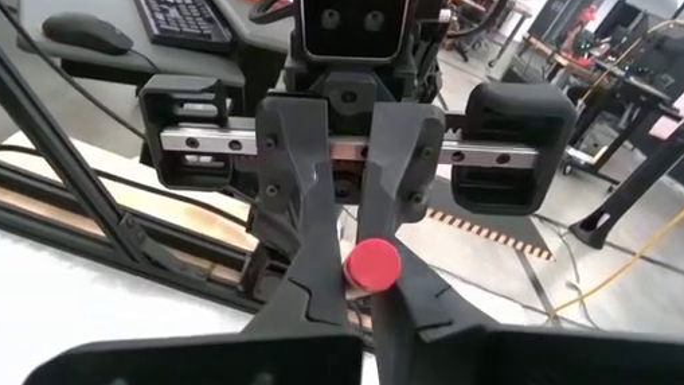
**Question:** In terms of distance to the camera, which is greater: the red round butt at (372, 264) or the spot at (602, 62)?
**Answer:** the spot at (602, 62)

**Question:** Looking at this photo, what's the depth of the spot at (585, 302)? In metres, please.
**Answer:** ~2.596 m

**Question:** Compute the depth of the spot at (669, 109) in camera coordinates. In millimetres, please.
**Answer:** ~3675 mm

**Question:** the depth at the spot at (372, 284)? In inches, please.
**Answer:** ~3.3 in

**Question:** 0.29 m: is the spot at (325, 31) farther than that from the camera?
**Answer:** no

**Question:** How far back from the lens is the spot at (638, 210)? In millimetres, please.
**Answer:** ~4270 mm

